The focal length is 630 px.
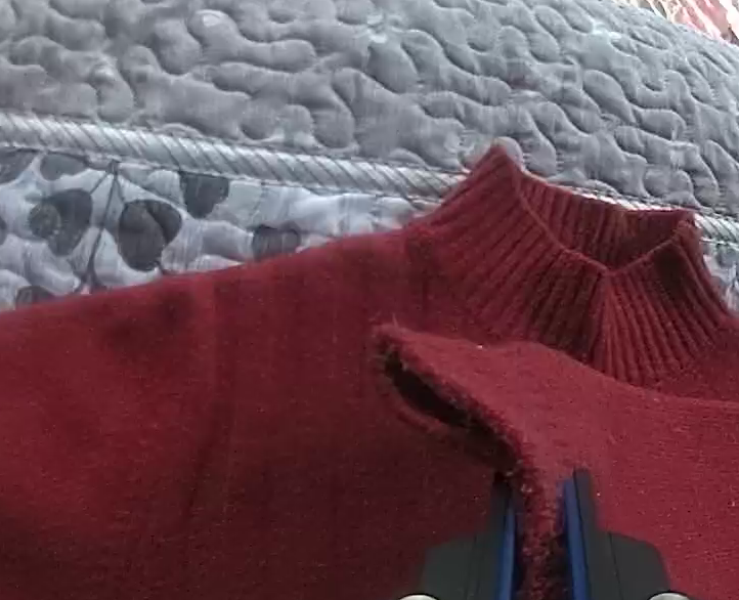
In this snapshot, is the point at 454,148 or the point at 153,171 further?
the point at 454,148

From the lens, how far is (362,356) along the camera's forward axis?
0.25m

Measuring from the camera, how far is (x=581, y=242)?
28.5 centimetres

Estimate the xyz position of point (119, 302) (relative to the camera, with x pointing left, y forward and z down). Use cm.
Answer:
(10.0, 23.5, 0.0)

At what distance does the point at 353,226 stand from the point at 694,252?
0.548ft

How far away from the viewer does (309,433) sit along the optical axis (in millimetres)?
236

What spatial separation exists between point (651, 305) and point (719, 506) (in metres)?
0.14

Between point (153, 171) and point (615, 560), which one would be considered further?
point (153, 171)

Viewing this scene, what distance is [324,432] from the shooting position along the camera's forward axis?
0.24 meters

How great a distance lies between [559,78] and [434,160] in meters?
0.09

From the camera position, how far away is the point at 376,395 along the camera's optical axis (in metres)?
0.25

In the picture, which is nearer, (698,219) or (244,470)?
(244,470)

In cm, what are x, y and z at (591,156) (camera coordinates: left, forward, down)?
(-10.9, 29.8, -7.4)

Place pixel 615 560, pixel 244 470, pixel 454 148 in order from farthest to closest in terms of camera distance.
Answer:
1. pixel 454 148
2. pixel 244 470
3. pixel 615 560

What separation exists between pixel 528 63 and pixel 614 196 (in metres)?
0.08

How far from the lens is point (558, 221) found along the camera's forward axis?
0.28 metres

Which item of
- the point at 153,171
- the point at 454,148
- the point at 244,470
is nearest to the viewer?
the point at 244,470

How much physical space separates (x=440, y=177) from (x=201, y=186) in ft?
0.35

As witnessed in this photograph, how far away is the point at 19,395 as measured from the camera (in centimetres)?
20.8

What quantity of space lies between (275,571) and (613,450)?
13.2 centimetres

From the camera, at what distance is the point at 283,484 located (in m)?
0.23

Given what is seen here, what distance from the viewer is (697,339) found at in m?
0.28

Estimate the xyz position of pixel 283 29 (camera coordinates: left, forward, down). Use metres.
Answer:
(0.047, 0.280, -0.127)
